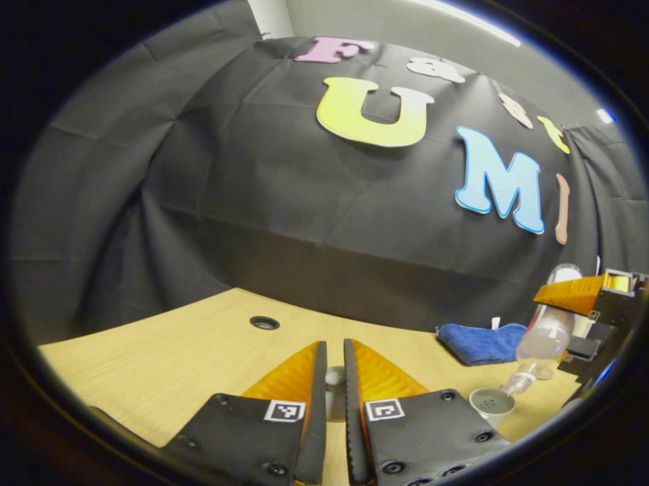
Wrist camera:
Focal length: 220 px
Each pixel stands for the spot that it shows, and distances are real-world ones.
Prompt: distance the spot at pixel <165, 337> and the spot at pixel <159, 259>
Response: Just about 38.6 centimeters.

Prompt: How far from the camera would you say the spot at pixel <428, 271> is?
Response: 48.9 centimeters.

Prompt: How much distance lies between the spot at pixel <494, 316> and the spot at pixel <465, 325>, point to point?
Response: Around 11.1 centimeters, point to point.

